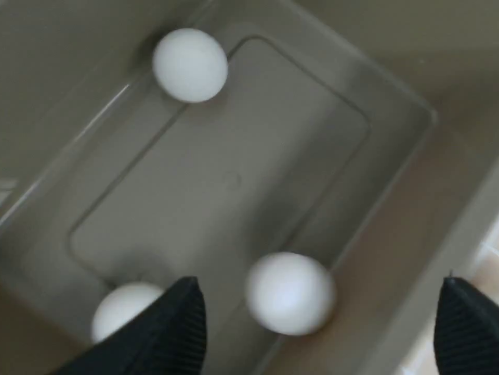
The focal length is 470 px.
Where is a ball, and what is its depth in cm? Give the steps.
Location: (191, 65)
Opposite edges: (165, 90), (215, 40)
Size in pixels = √((215 − 165)² + (90 − 40)²) = 71 px
True size ≈ 4.0 cm
Distance = focal length × true size / size in pixels = 470 × 4.0 / 71 = 26.5 cm
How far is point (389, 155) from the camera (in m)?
0.298
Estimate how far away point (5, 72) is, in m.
0.206
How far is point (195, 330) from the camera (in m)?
0.106
